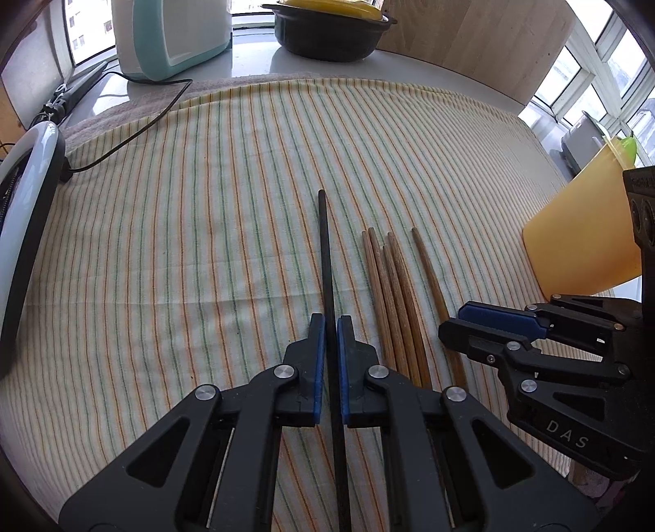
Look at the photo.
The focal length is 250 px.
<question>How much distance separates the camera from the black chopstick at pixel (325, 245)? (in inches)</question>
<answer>5.6</answer>
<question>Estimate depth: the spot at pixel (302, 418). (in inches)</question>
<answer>2.6</answer>
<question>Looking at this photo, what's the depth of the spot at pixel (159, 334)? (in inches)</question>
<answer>4.1</answer>
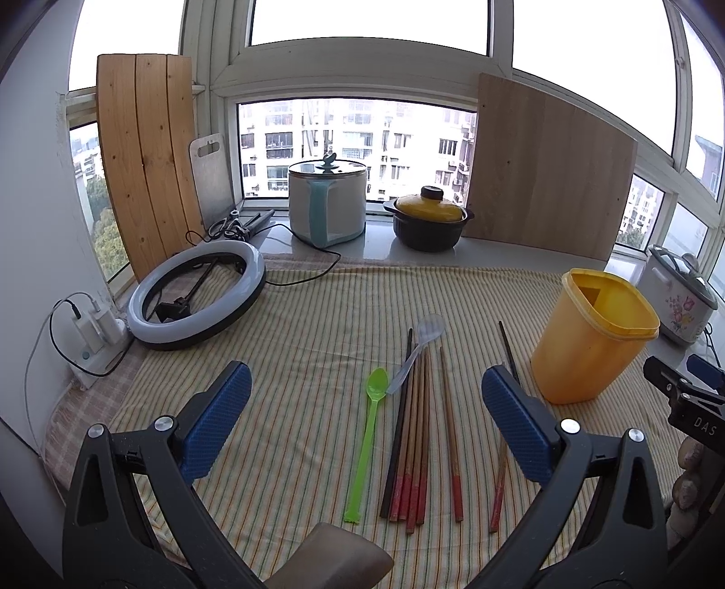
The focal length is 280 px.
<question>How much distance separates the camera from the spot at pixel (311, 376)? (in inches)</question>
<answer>11.9</answer>
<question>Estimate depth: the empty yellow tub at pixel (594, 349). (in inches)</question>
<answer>8.0</answer>
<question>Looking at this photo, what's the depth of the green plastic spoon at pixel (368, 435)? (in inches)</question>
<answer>9.6</answer>
